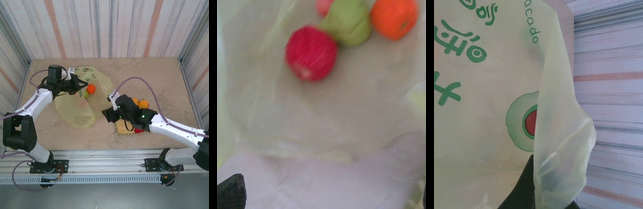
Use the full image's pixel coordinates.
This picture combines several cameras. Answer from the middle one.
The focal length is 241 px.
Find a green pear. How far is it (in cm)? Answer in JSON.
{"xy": [349, 19], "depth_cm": 29.9}
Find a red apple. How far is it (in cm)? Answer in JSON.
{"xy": [311, 53], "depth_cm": 27.9}
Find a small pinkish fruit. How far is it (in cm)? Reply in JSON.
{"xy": [326, 0], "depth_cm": 33.9}
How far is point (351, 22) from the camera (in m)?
0.299
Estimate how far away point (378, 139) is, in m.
0.283
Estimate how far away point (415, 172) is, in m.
0.260
